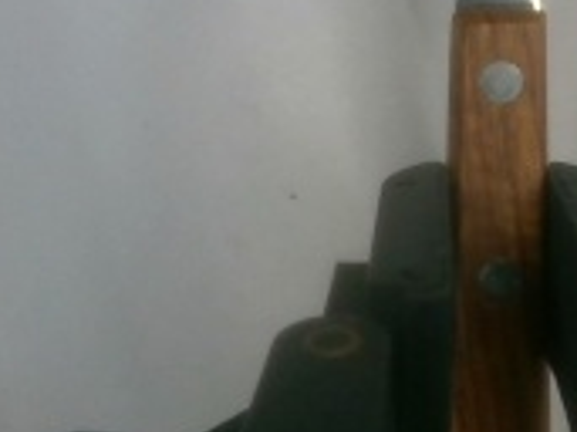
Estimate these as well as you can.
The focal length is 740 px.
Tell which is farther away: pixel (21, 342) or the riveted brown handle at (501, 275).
pixel (21, 342)

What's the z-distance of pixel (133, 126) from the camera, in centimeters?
approximately 16.1 cm

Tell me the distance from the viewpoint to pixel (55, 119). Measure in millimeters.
approximately 164 mm

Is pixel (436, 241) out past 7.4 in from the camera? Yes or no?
no

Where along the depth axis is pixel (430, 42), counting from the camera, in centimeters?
approximately 15.0 cm

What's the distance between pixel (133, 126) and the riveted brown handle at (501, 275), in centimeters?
approximately 10.0 cm

